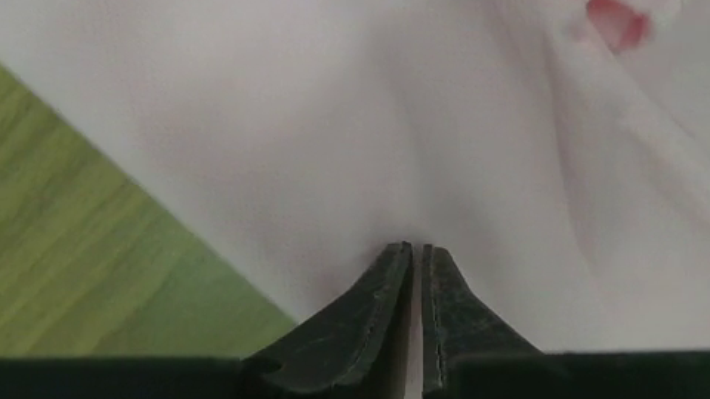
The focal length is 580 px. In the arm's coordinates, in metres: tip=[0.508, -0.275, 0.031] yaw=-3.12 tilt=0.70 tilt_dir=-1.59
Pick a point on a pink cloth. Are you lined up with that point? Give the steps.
Pink cloth: pixel (593, 62)
Spot straight below the gripper: (416, 251)
Gap right in the picture ≈ 0.044 m
Gap up in the picture ≈ 0.048 m
Picture right, in the arm's axes = (cos(yaw), sin(yaw)) = (cos(-3.12), sin(-3.12)) = (-1.000, -0.022)
Picture up, in the arm's axes = (-sin(yaw), cos(yaw)) = (0.022, -1.000)
Move = gap right × picture right + gap up × picture up = 0.044 × (-1.000, -0.022) + 0.048 × (0.022, -1.000) = (-0.043, -0.049) m
Goal = tip + move = (0.508, -0.275) + (-0.043, -0.049) = (0.465, -0.324) m
Length of the move = √((-0.043)² + (-0.049)²) = 0.065 m
Lined up (within 0.02 m)? 0.065 ≥ 0.02, so no
